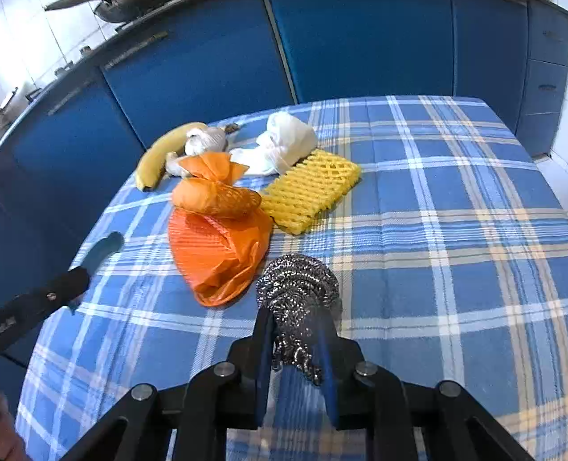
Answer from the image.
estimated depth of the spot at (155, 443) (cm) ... 5.1
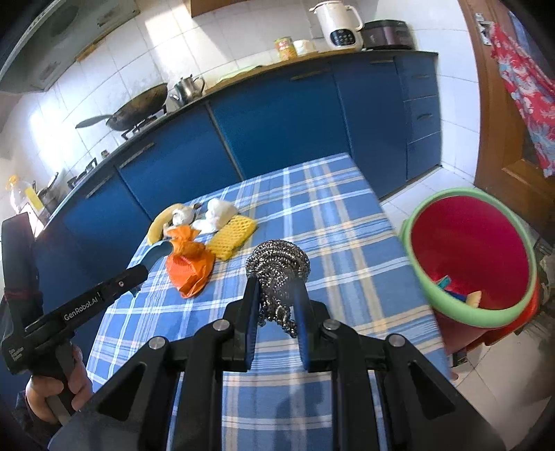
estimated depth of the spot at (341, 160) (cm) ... 43.6
